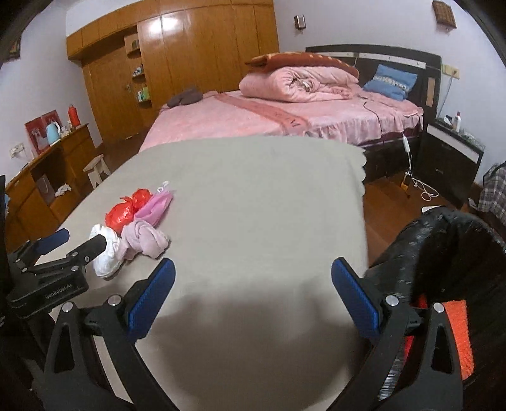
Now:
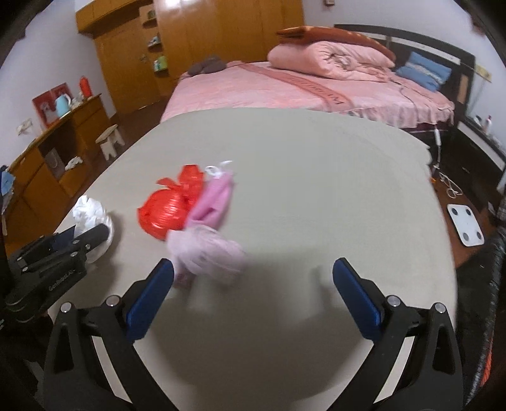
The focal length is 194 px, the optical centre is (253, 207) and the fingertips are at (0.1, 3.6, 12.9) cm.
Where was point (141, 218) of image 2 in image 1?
[107, 220]
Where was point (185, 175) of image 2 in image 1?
[137, 195]
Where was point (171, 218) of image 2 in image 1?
[123, 218]
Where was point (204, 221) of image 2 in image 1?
[142, 218]
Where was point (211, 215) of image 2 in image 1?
[148, 216]
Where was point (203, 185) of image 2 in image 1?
[148, 199]
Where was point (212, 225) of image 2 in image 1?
[148, 223]
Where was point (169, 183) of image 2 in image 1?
[126, 198]
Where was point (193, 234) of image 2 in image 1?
[133, 225]
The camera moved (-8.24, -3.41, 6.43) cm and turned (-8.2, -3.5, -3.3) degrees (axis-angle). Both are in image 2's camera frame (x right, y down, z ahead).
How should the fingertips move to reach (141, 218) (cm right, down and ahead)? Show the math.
Same point in image 1: (107, 220)
Lens distortion: significant, but it mostly cancels in the depth
With the camera's turn undone = (107, 220) rotated by (8.2, 3.5, 3.3) degrees = (125, 184)
Shift in y = 184 - 218 = -34 px
Pixels from centre = 184 - 207 = -23 px
Depth = (focal length * move down - pixels from centre * move ahead) / shift = (194 * (-3.41) - (-23) * 6.43) / (-34) = (-661.54 - (-147.89)) / (-34) = -513.65 / (-34) = 15.1 cm
Right of the camera: about -10.0 cm
Down from the camera: about 1.0 cm
From the fingertips = (right, down, depth) - fingertips = (-10.0, 1.0, 15.1) - (0.1, 3.6, 12.9) = (-10.1, -2.6, 2.2) cm
Between the fingers? no
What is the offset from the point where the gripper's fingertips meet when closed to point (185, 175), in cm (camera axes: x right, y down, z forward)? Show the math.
Same point in image 1: (137, 195)
Lens distortion: too large to triangulate
Estimated depth: about 18.2 cm
Right of the camera: about -6.8 cm
Down from the camera: about -3.1 cm
From the fingertips = (right, down, depth) - fingertips = (-6.8, -3.1, 18.2) - (0.1, 3.6, 12.9) = (-6.9, -6.7, 5.3) cm
Between the fingers? no
